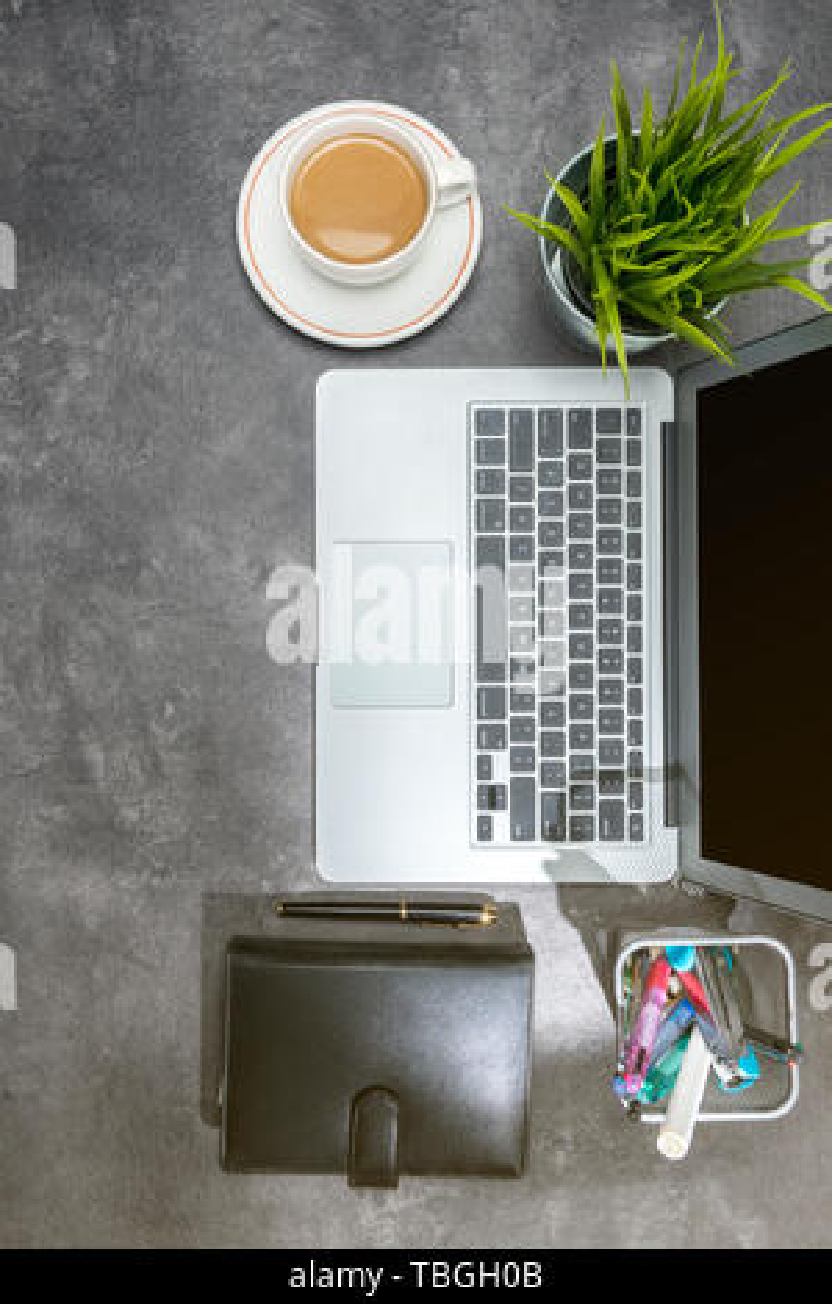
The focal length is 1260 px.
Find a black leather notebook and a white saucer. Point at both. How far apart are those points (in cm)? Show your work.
Black leather notebook: at (378, 1050), depth ≈ 75.8 cm
White saucer: at (353, 301), depth ≈ 74.9 cm
Gap in the image plane ≈ 44.9 cm
Depth gap = 75.8 - 74.9 = 0.9 cm
Total distance = √(gap in the image plane² + depth gap²) = √(44.9² + 0.9²) = 44.9 cm
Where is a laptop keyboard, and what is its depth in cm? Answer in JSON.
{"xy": [556, 625], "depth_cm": 75.7}
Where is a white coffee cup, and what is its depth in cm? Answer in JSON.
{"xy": [434, 176], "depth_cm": 70.4}
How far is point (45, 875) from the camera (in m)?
0.786
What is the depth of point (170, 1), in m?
0.770
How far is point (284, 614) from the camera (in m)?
0.779
